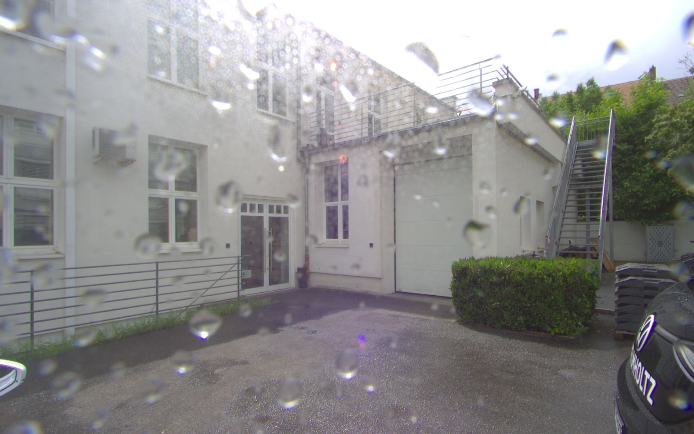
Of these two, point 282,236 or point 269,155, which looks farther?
point 282,236

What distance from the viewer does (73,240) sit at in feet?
21.6

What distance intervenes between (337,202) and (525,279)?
21.0 ft

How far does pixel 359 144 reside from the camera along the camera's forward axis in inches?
391

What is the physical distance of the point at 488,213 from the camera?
25.2 feet

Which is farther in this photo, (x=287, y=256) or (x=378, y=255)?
(x=287, y=256)

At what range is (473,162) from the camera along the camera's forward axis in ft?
27.1

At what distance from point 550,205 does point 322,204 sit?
736 cm

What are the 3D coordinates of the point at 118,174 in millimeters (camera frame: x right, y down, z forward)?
(-4583, -823, 7316)

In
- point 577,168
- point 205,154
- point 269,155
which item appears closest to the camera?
point 205,154

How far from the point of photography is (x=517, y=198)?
28.9ft

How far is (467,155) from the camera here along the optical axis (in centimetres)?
878

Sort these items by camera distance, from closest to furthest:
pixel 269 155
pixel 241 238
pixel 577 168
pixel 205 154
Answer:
pixel 205 154 < pixel 241 238 < pixel 269 155 < pixel 577 168

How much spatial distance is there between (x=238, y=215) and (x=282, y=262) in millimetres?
2726

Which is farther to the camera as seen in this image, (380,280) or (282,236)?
(282,236)

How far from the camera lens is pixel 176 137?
8.24m

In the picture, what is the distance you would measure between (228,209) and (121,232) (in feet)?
8.14

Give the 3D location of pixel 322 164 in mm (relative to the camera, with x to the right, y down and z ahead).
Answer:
(-759, -1553, 11178)

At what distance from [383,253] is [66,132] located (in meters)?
7.11

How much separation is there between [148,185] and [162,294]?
7.40 ft

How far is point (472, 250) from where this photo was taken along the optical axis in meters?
8.62

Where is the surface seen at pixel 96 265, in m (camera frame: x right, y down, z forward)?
(-4.80, 0.89, 6.96)

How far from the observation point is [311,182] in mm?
11124
